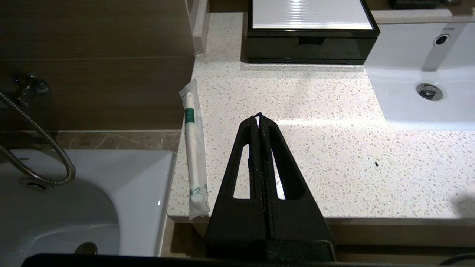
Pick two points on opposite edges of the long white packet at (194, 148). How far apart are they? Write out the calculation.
Real size ≈ 2.6 cm
Edges: (186, 149), (204, 148)
Size in pixels = √((204 - 186)² + (149 - 148)²) = 18 px
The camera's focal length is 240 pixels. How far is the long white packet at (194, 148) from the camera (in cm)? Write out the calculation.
Depth = focal length × real size / size in pixels = 240 × 2.6 / 18 = 34.7 cm
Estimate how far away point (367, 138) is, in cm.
35.4
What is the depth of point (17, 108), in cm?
45.1
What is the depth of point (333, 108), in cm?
38.7
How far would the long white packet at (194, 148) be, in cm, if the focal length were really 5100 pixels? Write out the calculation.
Depth = focal length × real size / size in pixels = 5100 × 2.6 / 18 = 736.7 cm
